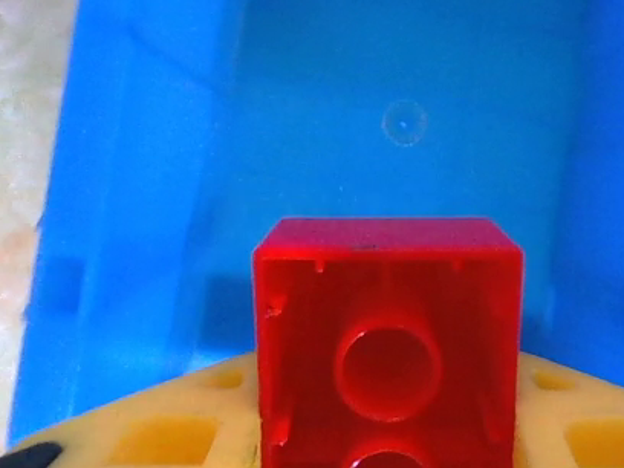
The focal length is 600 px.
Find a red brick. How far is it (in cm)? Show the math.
Position in the image: (389, 358)
Opposite edges: (259, 372), (516, 372)
Apparent size = 516 - 259 = 257 px
True size ~ 2.9 cm
Depth = focal length * true size / apparent size = 600 * 2.9 / 257 = 6.8 cm
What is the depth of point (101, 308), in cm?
11.7
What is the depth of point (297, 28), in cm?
21.7
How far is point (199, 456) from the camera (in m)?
0.065
